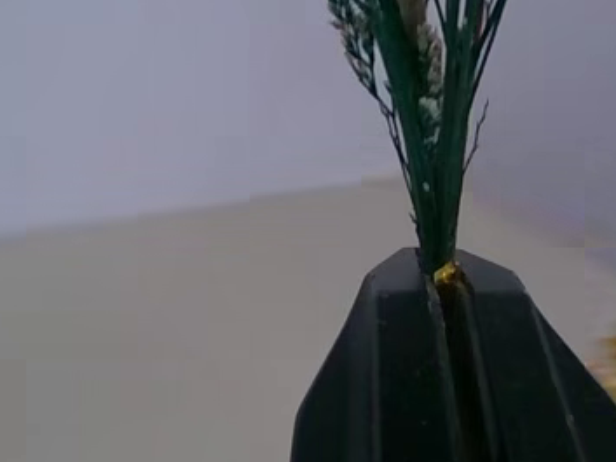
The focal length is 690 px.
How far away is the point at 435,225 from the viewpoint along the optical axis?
91 mm

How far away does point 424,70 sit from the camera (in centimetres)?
8.8

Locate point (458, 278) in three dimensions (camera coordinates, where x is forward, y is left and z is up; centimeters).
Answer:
(8.3, -1.9, -0.6)

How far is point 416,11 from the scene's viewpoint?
0.285ft

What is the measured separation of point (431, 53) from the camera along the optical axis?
0.088m

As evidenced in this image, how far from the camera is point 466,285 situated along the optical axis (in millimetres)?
81

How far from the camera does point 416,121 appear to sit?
3.54 inches

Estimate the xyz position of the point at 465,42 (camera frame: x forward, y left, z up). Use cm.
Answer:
(8.5, -2.0, 2.4)

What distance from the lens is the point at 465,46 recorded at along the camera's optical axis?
8.6 cm

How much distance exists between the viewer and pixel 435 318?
0.253ft

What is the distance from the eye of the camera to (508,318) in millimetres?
75
